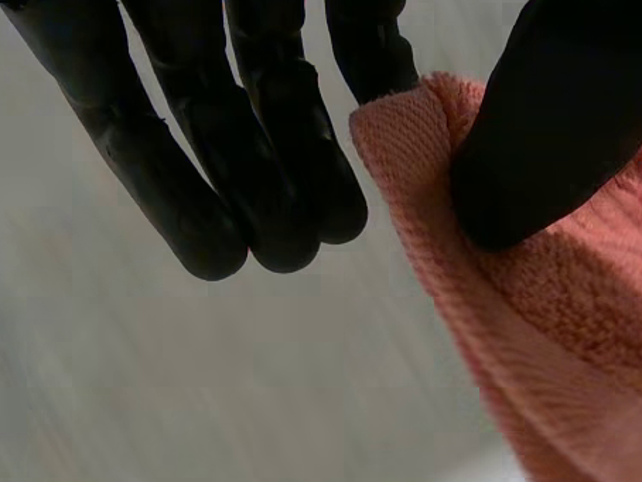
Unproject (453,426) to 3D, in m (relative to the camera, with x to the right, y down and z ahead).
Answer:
(0.145, 0.203, 0.590)

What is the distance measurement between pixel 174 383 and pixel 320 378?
14.5 centimetres

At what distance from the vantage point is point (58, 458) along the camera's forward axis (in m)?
0.521

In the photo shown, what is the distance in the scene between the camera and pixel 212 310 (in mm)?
554

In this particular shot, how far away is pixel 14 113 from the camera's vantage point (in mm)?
532

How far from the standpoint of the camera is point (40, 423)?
520mm

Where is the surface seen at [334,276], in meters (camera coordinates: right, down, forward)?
(0.014, 0.037, 0.577)

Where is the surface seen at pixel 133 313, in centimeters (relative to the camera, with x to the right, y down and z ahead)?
(-18.1, 7.1, 54.1)

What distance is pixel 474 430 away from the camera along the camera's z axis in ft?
1.943

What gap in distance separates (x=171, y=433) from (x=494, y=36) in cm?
54.8

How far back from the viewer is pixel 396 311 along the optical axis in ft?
1.930

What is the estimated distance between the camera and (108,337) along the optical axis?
536mm

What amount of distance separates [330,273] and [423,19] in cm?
29.6

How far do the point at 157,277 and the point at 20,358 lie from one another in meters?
0.144

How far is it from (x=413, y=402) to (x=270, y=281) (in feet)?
0.660

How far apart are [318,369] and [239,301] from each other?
0.108m

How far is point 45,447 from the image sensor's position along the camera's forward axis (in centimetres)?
52.0

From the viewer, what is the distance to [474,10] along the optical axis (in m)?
0.627
